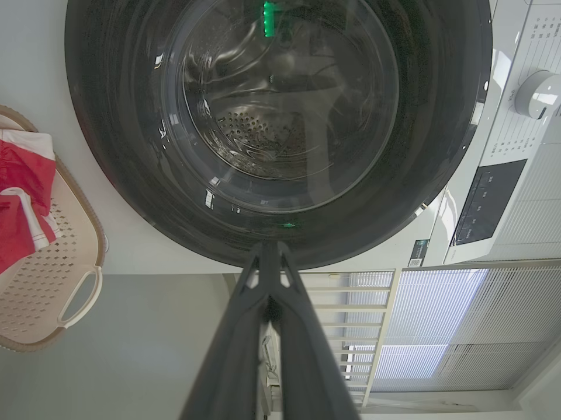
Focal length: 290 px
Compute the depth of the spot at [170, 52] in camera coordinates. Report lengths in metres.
0.340 meters
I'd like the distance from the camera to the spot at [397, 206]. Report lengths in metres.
0.400 meters
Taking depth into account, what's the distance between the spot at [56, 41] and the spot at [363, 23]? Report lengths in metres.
0.396 meters
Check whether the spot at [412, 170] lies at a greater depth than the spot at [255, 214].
No
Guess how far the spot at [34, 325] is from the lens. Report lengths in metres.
0.411 meters
